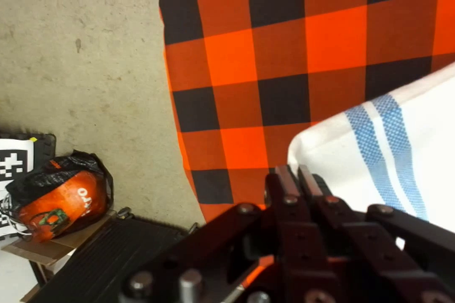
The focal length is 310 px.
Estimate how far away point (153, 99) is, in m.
1.156
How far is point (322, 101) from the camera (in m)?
0.247
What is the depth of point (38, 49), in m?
1.264
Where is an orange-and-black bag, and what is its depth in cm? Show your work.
Location: (69, 198)
Opposite edges: (40, 167), (77, 231)
Size in pixels = sqrt((77 - 40)^2 + (231 - 167)^2) = 74 px
Physical size ≈ 31.2 cm
Depth = focal length * physical size / size in pixels = 310 * 31.2 / 74 = 130.7 cm
